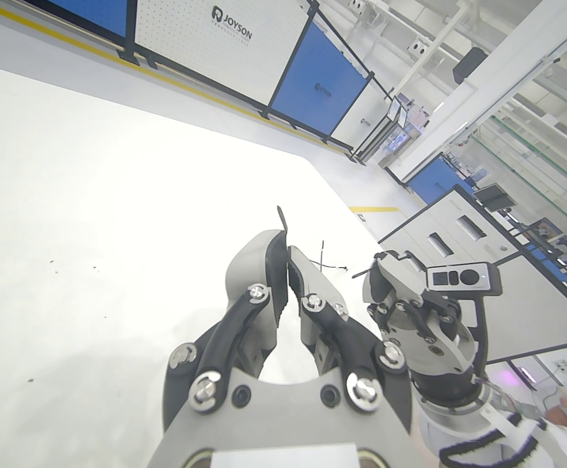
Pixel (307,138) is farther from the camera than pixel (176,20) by 1.22 m.
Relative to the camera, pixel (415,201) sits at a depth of 3.33 m.
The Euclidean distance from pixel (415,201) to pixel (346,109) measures 1.76 m.
